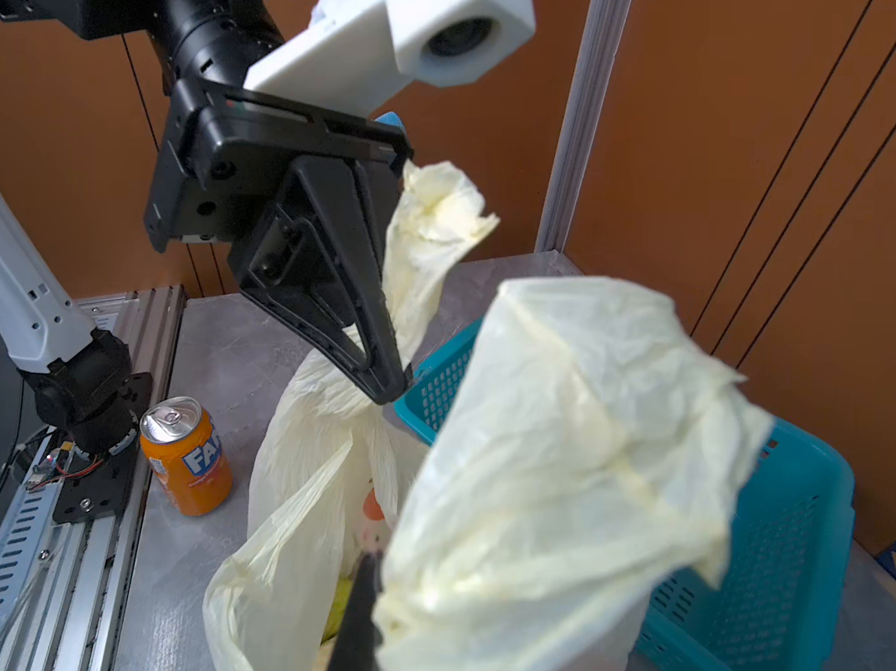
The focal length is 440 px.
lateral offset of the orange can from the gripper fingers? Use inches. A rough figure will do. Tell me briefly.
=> Probably 8 inches left.
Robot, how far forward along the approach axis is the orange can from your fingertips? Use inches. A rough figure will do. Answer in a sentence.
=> I'd say 10 inches.
